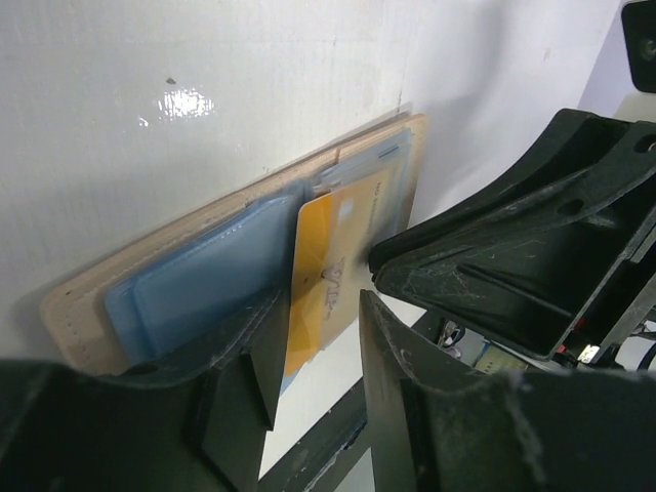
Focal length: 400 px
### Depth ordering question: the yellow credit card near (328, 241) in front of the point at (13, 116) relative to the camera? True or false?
False

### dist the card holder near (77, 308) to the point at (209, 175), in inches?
1.8 in

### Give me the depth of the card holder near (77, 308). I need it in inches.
3.7 in

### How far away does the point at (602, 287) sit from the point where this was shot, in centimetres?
16.4 cm

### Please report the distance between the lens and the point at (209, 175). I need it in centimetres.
11.0 cm

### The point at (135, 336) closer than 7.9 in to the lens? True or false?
True

